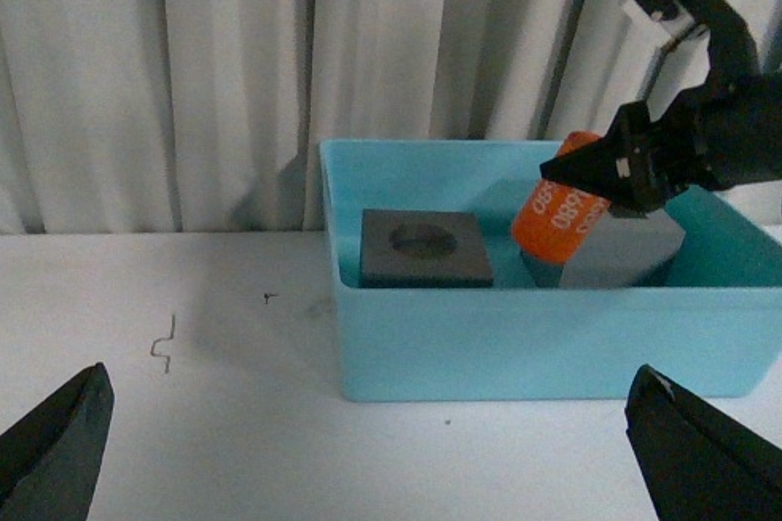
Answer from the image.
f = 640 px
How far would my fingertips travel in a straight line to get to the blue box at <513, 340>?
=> about 33.4cm
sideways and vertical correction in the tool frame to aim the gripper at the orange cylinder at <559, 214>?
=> right by 16.2cm, then down by 12.4cm
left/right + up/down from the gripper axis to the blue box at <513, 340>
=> right by 12.9cm, then down by 19.1cm
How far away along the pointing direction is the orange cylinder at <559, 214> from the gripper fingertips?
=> about 28.9cm
